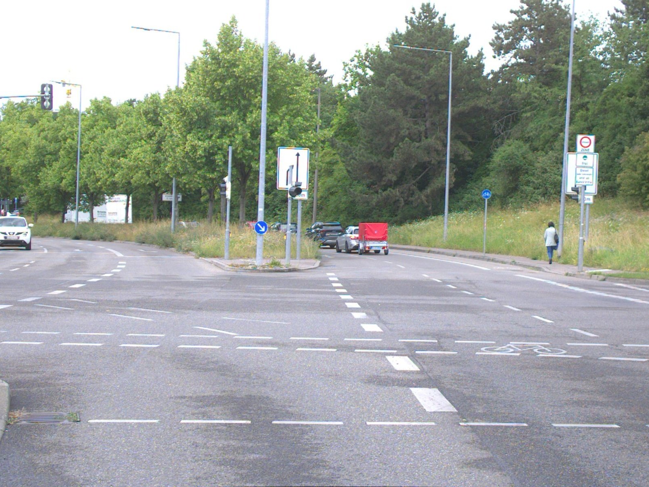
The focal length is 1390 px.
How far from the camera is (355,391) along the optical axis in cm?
1237

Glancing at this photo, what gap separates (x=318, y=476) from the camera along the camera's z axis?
8212mm

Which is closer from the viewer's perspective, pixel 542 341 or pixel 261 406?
pixel 261 406

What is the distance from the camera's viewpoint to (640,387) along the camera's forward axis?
13.0 m

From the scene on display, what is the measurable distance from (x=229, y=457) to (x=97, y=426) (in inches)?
64.3

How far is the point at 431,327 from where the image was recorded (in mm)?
20375

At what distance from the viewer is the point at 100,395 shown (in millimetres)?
11725

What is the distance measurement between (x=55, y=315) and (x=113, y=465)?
541 inches

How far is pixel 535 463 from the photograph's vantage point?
346 inches

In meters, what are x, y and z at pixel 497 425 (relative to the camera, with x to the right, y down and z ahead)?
(1.30, 1.35, 10.40)

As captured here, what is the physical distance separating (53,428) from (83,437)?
1.73ft

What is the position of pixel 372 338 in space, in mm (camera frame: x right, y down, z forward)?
(636, 1237, 18180)

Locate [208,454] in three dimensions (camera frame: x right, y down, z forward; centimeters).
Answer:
(-74, 135, 892)

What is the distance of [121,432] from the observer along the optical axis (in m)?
9.90

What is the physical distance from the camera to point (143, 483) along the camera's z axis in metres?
7.98

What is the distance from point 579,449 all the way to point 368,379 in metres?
4.13

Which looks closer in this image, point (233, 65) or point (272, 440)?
point (272, 440)

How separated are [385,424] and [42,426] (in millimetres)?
2543

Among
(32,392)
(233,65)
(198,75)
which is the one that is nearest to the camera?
(32,392)

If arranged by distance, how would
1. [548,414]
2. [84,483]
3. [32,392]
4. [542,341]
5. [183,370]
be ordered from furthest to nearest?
[542,341] > [183,370] > [32,392] > [548,414] > [84,483]

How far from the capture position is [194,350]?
16.0 meters

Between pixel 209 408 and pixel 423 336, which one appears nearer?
pixel 209 408

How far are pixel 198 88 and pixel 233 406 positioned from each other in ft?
203
